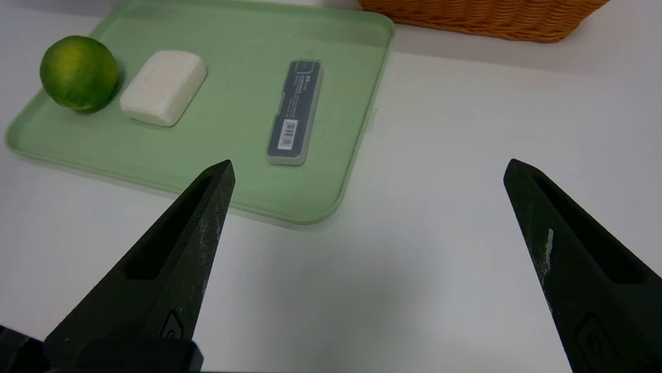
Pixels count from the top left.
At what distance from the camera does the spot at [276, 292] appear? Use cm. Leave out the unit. 28.2
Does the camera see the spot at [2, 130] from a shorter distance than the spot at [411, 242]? nope
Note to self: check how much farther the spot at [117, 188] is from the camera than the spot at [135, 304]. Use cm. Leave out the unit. 28.2
